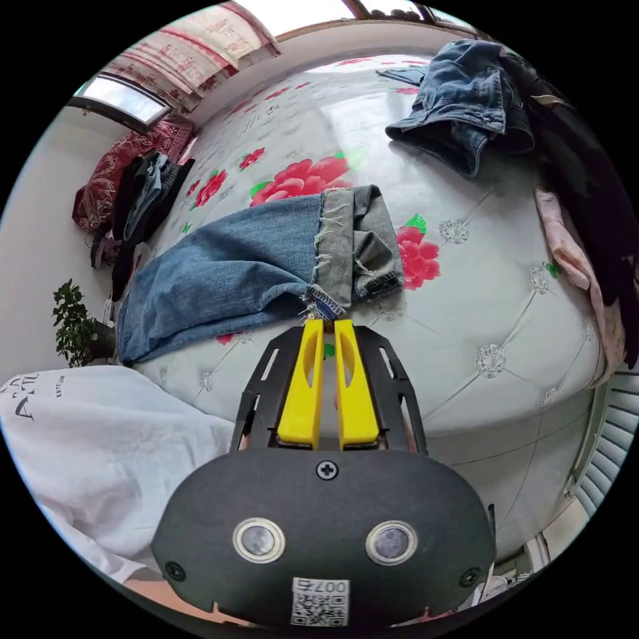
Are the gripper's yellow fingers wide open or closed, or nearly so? Closed or nearly closed
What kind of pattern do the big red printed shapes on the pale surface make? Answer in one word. Floral
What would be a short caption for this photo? Gripper at folded jeans on a table
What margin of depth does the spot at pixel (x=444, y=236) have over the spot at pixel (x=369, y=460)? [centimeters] Along the optical axis, the spot at pixel (x=444, y=236) is offset behind the spot at pixel (x=369, y=460) by 13.2 centimeters.
